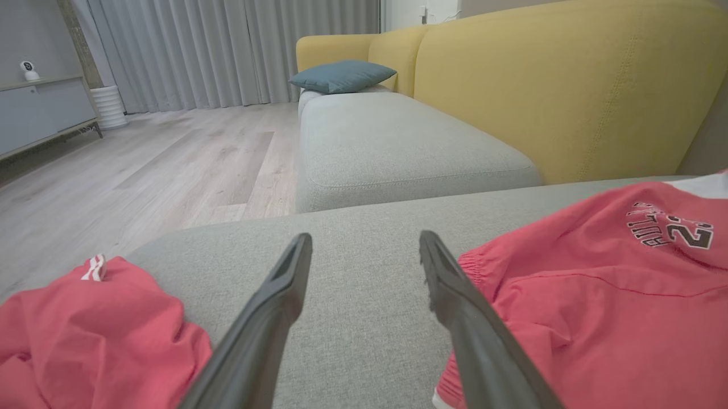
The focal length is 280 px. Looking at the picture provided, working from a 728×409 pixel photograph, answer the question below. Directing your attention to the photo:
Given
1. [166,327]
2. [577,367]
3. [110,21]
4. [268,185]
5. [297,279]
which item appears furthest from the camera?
[110,21]

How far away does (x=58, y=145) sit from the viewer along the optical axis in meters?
2.117

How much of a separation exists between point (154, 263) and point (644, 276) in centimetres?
47.7

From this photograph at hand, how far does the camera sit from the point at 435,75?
123.3 centimetres

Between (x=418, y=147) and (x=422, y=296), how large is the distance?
18.78 inches

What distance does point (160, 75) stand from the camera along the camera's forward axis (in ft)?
9.888

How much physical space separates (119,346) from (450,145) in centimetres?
66.1

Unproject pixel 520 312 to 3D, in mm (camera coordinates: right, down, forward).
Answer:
(104, 64, 183)

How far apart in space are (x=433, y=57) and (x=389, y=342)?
4.393 feet

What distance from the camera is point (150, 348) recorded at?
0.185 meters

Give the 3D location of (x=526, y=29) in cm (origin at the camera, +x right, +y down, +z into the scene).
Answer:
(42.7, -49.3, 70.6)

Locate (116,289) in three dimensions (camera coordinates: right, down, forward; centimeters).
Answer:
(-18.6, 5.5, 20.1)

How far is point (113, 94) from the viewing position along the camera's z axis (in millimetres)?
2434

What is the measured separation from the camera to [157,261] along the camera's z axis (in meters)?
0.324

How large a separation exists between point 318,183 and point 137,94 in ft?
12.291

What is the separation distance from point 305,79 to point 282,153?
1.515 ft

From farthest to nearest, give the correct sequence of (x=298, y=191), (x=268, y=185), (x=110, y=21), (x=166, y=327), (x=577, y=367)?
(x=110, y=21), (x=268, y=185), (x=298, y=191), (x=166, y=327), (x=577, y=367)

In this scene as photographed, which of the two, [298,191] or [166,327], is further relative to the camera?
[298,191]

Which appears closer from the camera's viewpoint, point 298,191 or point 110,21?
point 298,191

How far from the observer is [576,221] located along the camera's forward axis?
0.253 metres

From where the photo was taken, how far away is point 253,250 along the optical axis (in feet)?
1.064

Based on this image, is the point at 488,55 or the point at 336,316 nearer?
the point at 336,316

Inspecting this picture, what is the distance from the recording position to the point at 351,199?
55.7cm
